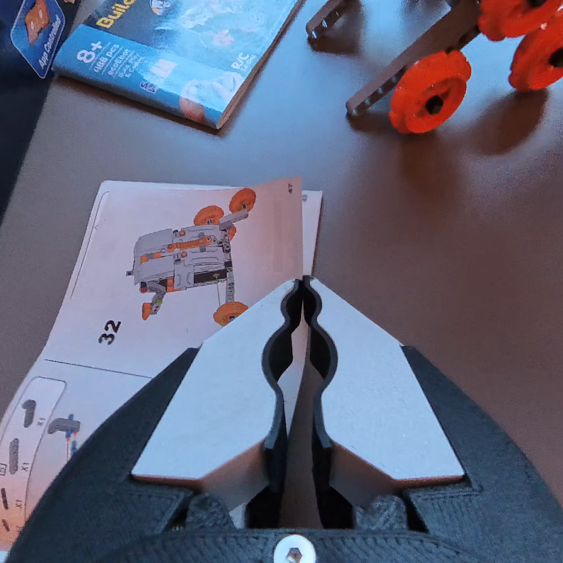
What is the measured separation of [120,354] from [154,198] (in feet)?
0.28

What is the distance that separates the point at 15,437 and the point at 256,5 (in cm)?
27.9

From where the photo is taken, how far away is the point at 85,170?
219mm

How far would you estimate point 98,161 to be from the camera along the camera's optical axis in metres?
0.22

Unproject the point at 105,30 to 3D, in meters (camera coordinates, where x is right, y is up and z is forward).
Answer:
(-0.110, 0.157, 0.250)

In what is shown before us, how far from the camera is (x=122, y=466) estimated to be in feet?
0.22

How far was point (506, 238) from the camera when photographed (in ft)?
0.54

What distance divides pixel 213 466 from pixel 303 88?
21.3 cm

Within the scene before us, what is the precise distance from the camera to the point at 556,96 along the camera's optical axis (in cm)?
18.8

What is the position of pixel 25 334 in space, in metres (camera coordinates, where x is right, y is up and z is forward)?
(-0.128, -0.029, 0.186)

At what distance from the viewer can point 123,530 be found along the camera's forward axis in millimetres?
55

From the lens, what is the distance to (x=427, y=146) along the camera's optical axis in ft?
0.62

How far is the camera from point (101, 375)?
16.8cm

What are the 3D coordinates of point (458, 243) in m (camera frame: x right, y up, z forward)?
(0.087, 0.017, 0.167)

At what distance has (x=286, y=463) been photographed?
142 mm
